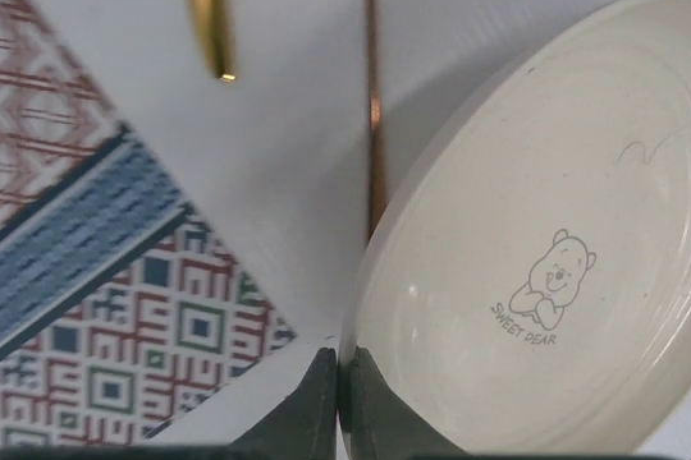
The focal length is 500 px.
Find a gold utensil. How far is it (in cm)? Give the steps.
Position in the image: (213, 17)
Edge pixels: (196, 34), (230, 29)
Size in pixels = √((230 − 196)² + (34 − 29)²) = 34 px
Real size ≈ 1.5 cm
Distance from the camera = focal length × real size ÷ size in pixels = 500 × 1.5 ÷ 34 = 22.1 cm
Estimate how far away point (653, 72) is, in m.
0.142
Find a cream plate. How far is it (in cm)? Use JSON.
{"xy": [559, 265], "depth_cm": 17.4}
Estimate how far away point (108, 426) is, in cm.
27.0
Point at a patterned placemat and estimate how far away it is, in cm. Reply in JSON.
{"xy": [99, 311], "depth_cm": 25.2}
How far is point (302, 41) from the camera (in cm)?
22.2
